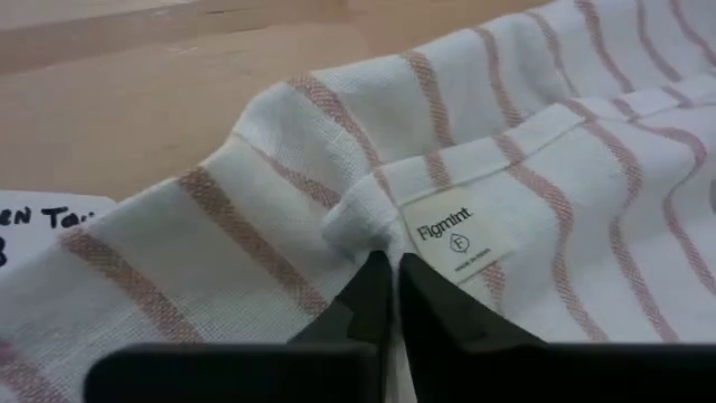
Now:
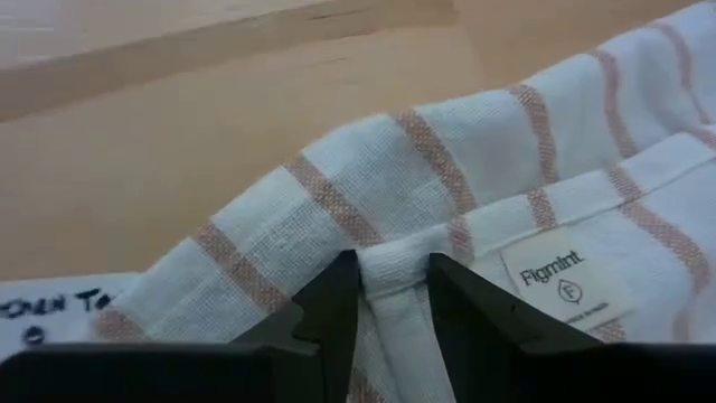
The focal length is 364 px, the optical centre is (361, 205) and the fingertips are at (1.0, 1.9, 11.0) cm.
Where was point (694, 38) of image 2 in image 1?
[560, 25]
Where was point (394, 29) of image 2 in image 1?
[289, 24]
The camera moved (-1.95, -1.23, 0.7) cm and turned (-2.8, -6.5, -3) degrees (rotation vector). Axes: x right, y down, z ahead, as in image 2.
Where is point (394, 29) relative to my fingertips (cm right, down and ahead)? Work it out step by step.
In image 1: (289, 24)
Lens distortion: small
Without the rotation = (289, 24) rotated by (2.8, 6.5, 3) degrees = (340, 2)
Shift in x = 340 - 394 = -54 px
Pixels from centre = 340 - 361 = -21 px
Depth = (focal length · move right - pixels from centre · move ahead) / shift = (364 · (-1.95) - (-21) · 0.7) / (-54) = (-709.8 - (-14.7)) / (-54) = -695.1 / (-54) = 12.9 cm
Right of the camera = (x - centre x) · depth / focal length = (394 - 361) · 12.9 / 364 = 1.2 cm
Down from the camera = (y - centre y) · depth / focal length = (29 - 205) · 12.9 / 364 = -6.2 cm
Offset = (right, down, depth) - fingertips = (1.2, -6.2, 12.9) - (1.0, 1.9, 11.0) = (0.2, -8.1, 1.9) cm
Between the fingers? no
